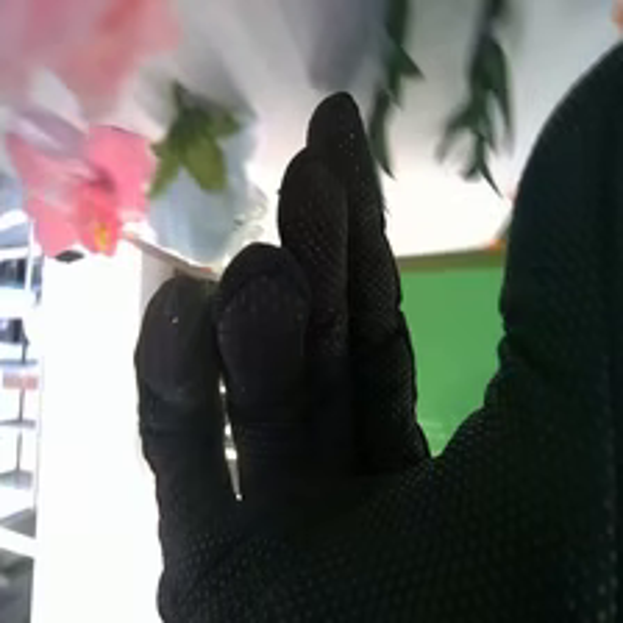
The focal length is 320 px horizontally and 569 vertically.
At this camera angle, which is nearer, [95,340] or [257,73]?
[257,73]

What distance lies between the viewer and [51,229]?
0.171 m

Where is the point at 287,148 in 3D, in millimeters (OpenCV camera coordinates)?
(-13, -45, 157)

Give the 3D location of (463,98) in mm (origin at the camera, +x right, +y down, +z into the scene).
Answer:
(59, -47, 124)

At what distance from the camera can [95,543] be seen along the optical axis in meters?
2.467

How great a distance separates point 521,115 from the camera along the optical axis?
0.434 feet

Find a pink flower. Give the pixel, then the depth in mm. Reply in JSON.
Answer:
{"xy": [118, 165], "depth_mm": 159}

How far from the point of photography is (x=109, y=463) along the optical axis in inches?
99.62

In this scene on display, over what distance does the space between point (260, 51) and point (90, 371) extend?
2.985m

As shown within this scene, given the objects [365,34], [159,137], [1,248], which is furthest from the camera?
[1,248]

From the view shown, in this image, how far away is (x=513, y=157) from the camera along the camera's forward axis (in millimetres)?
158

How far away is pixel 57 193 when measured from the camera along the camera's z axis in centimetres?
15.8

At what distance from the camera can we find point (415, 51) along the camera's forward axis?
10.6 centimetres

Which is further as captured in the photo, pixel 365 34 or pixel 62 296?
pixel 62 296

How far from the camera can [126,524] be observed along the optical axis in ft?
8.407

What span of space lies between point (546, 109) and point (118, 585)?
10.499ft

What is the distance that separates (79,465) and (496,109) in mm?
3101

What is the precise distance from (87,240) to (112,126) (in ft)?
0.138
